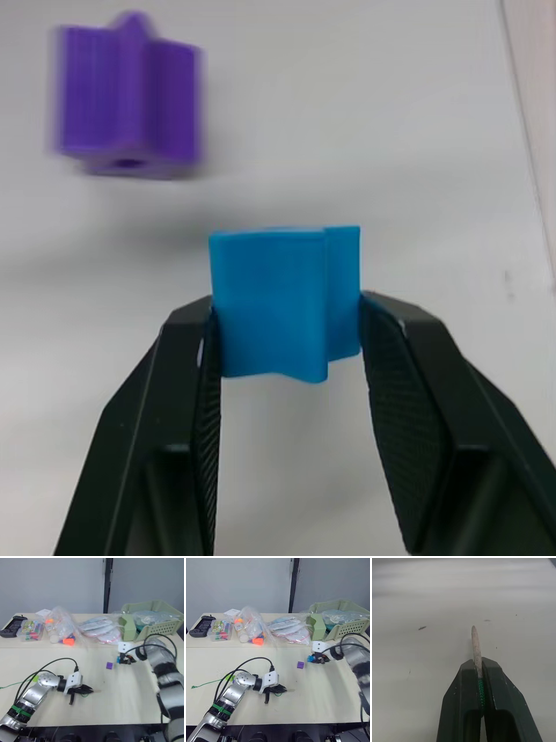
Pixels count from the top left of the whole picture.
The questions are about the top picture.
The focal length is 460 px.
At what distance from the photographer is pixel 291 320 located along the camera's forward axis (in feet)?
0.28

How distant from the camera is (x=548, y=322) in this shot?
0.20 meters

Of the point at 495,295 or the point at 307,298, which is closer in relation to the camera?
the point at 307,298

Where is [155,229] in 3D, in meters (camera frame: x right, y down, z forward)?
(-0.035, -0.014, 0.127)

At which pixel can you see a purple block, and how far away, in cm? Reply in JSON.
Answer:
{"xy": [127, 102], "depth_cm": 9.2}

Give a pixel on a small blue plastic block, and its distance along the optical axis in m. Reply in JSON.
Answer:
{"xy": [282, 301], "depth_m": 0.087}

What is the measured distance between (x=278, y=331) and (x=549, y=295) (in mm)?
157

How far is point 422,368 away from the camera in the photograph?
68mm

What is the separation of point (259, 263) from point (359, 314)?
2.6cm

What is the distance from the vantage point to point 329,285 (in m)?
0.09

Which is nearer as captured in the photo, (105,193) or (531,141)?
(105,193)

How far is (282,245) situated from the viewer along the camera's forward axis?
87 mm

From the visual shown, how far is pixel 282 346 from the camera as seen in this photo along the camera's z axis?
88 mm

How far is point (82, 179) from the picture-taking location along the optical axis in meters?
0.12

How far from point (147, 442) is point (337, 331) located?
4.8cm

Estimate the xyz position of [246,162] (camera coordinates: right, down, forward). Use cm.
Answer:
(-1.0, -3.6, 13.9)

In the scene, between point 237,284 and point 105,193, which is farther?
point 105,193

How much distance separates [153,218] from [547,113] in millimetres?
177

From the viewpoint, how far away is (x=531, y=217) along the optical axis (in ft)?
0.64
